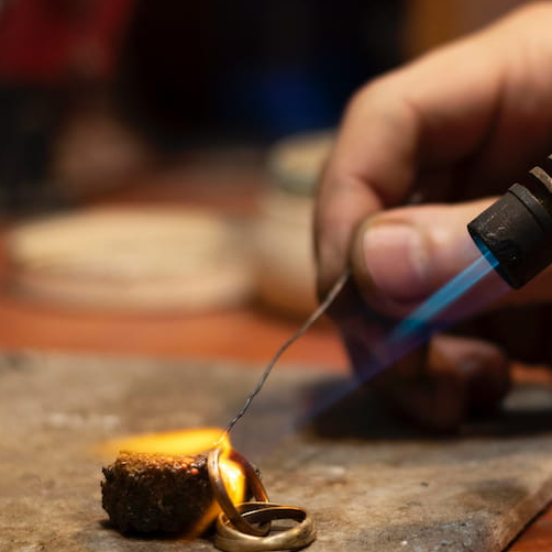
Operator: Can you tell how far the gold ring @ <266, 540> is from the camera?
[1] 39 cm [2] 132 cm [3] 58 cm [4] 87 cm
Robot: 1
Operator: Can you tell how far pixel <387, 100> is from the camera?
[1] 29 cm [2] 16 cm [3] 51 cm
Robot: 3
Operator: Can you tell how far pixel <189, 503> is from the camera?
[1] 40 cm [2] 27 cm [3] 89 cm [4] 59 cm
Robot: 1
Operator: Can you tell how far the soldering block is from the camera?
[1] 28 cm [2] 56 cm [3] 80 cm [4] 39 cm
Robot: 4
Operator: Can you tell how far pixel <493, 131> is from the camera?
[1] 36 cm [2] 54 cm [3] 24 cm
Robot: 2
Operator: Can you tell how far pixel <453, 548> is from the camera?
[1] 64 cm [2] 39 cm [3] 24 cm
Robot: 2
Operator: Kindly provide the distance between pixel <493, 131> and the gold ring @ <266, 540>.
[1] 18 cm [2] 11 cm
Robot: 1
